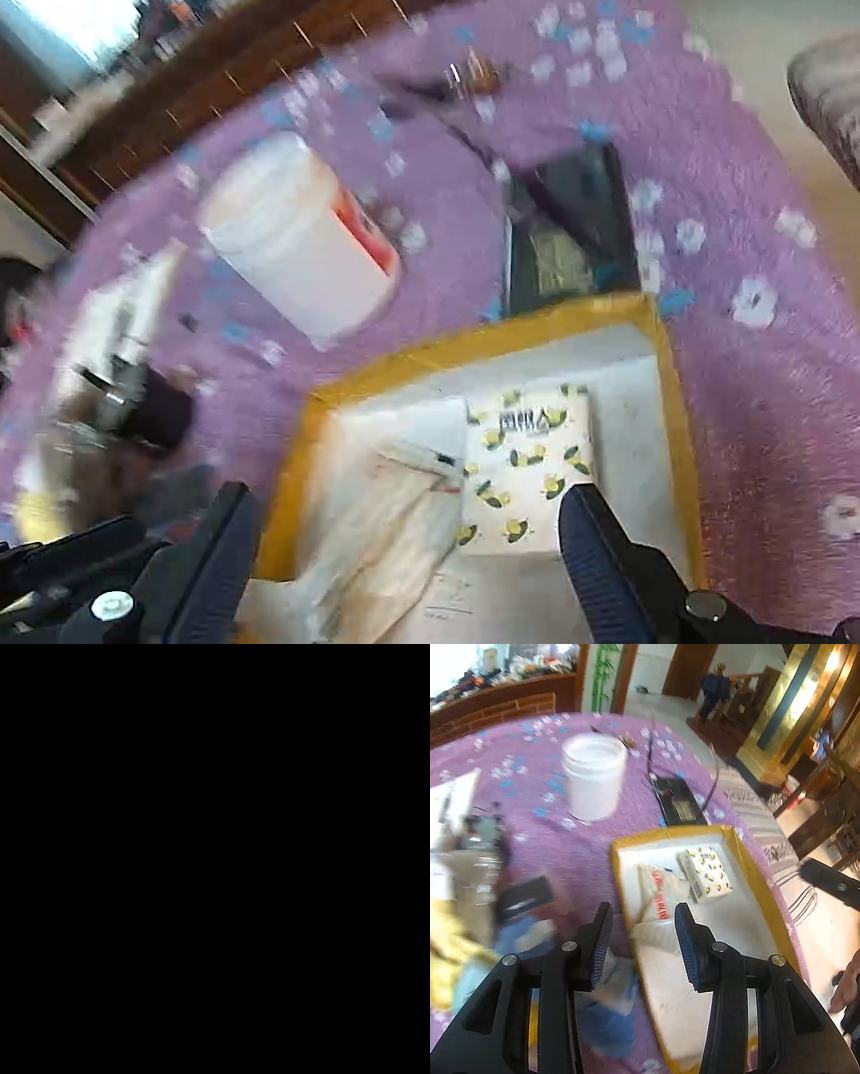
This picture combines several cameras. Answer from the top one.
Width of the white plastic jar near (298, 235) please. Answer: 0.081 metres
